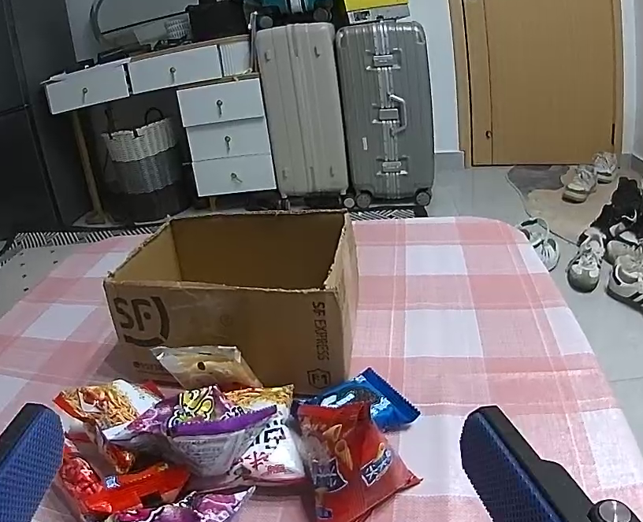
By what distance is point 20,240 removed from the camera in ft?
7.910

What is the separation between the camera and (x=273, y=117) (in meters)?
2.246

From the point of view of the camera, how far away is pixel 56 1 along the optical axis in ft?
7.295

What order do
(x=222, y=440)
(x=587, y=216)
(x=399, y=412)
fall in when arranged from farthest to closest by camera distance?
(x=587, y=216) → (x=399, y=412) → (x=222, y=440)

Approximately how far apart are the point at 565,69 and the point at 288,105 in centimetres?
190.2

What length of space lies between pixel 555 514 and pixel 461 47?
301.1cm

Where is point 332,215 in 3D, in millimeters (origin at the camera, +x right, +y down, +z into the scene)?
(13, -50, 536)

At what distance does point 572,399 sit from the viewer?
0.400 m

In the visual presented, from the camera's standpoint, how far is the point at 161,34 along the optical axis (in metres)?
2.329

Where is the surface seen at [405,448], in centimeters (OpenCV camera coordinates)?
(7.2, 15.3, 37.6)

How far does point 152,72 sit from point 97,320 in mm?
1862

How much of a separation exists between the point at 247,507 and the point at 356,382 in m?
0.145

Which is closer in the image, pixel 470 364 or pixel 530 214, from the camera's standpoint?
pixel 470 364

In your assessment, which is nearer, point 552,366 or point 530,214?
point 552,366

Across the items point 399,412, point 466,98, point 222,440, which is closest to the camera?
point 222,440

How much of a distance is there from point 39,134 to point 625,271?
275.8 centimetres

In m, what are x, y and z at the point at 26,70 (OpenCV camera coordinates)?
(-1.520, -1.034, 2.069)

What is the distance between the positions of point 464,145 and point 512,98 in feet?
1.495

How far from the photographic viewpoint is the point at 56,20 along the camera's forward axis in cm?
225.3

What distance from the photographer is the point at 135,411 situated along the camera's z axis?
0.339 meters

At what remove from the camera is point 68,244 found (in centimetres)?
228.3

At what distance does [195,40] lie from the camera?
212.4cm

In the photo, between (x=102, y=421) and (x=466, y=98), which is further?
(x=466, y=98)
